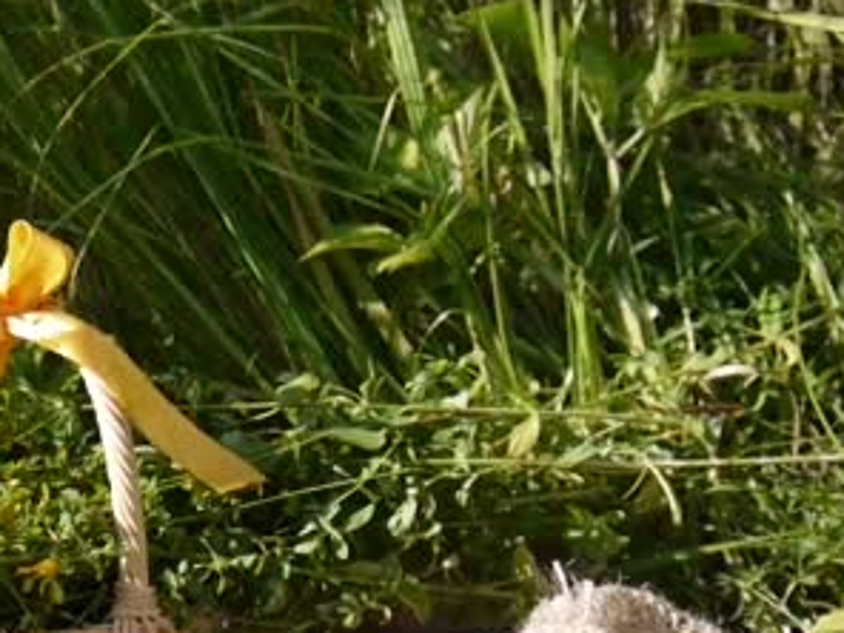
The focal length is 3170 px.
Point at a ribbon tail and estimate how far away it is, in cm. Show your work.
Location: (141, 400)
Edge pixels: (27, 315), (255, 486)
Size in pixels = √((255 - 27)² + (486 - 315)²) = 285 px
Physical size ≈ 13.1 cm
Depth = focal length × physical size / size in pixels = 3170 × 13.1 / 285 = 145.7 cm
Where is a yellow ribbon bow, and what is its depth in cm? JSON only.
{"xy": [61, 335], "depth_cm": 144.5}
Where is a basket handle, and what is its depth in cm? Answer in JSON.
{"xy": [126, 531], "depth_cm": 143.6}
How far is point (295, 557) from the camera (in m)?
1.520
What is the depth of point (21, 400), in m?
1.561
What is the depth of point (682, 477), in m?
1.543
